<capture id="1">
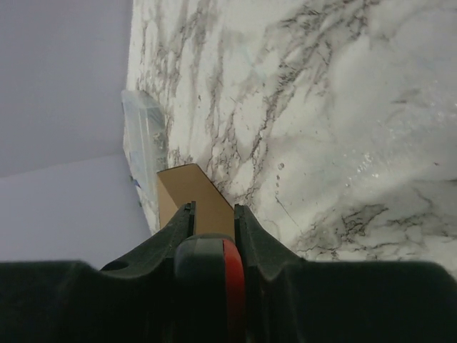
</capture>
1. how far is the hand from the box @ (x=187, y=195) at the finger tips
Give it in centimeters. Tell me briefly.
Around 22.5 centimeters, I'd say.
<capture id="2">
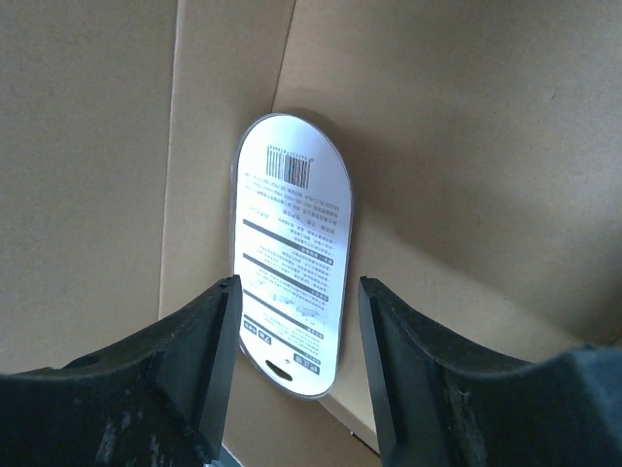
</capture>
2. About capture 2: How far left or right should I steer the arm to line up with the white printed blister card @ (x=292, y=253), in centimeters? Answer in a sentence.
It comes to 0.5 centimeters to the left.
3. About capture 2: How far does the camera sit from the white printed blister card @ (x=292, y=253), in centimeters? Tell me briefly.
Around 19.5 centimeters.
